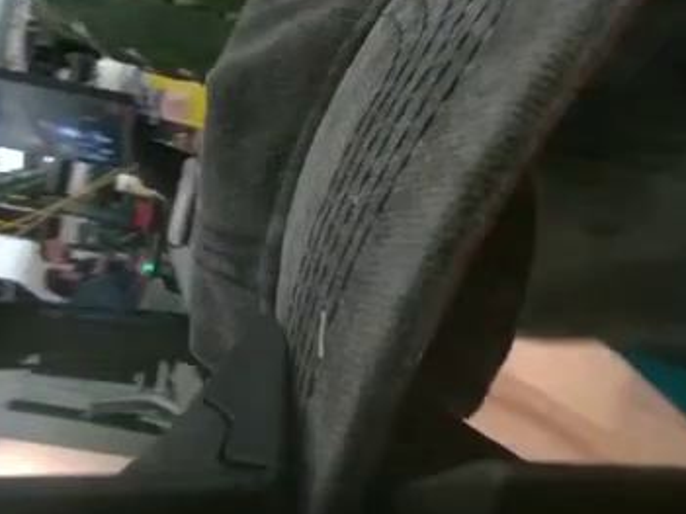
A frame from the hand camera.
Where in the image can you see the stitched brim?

[430, 174]

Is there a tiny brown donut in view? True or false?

False.

